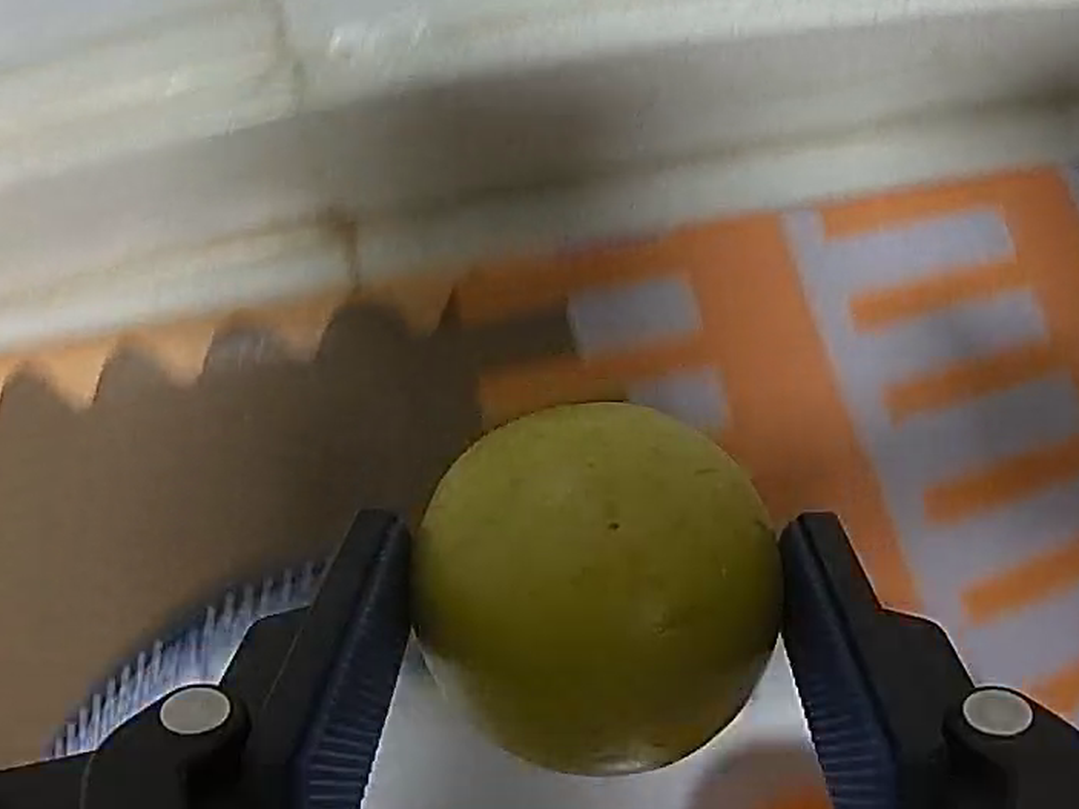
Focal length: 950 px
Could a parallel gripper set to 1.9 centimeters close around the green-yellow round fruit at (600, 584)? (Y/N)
N
